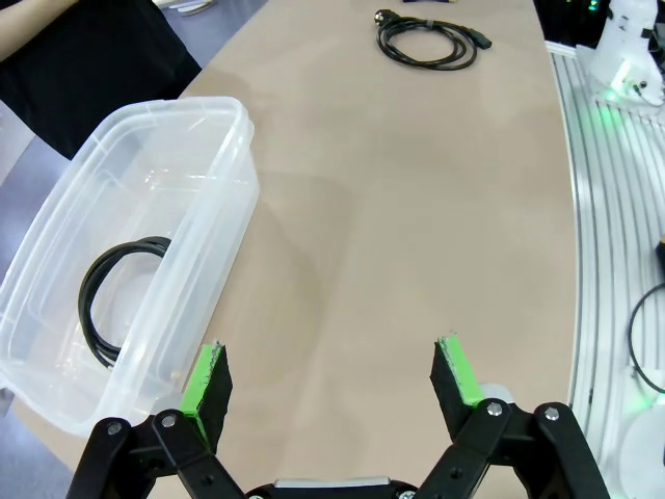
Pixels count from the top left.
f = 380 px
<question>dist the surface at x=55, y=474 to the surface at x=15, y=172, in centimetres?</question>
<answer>approx 237.8 centimetres</answer>
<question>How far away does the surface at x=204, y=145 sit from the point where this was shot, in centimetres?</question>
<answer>I'd estimate 39.3 centimetres.</answer>
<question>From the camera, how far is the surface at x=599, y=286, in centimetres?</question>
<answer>It's about 45.8 centimetres away.</answer>
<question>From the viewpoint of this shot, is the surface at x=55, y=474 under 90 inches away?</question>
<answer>yes</answer>
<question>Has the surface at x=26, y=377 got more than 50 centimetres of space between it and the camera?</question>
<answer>no</answer>
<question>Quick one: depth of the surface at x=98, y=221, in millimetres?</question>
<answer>389 millimetres or so.</answer>
